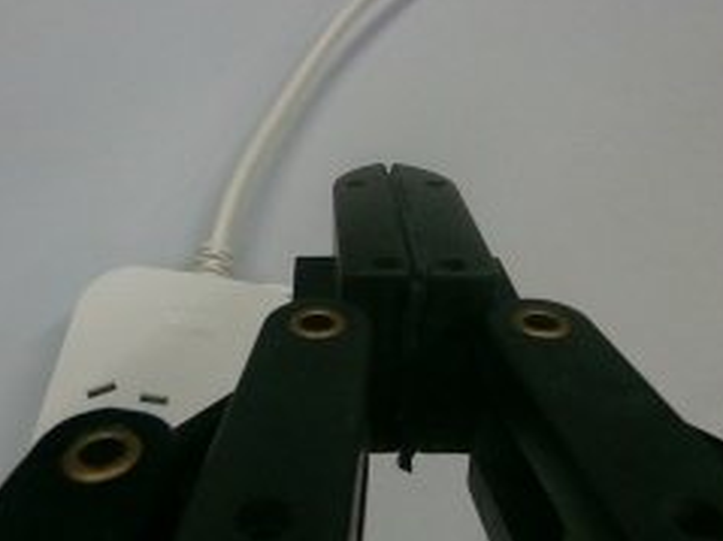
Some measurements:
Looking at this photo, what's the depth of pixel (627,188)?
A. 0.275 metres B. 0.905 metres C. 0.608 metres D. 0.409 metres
A
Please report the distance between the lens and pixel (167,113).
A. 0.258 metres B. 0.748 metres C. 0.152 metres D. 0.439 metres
A
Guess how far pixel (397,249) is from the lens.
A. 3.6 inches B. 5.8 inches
A
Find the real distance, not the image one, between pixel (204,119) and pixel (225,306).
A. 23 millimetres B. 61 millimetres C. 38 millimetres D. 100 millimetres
D
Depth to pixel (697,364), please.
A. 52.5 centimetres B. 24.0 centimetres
B
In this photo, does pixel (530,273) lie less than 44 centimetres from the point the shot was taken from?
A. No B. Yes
B
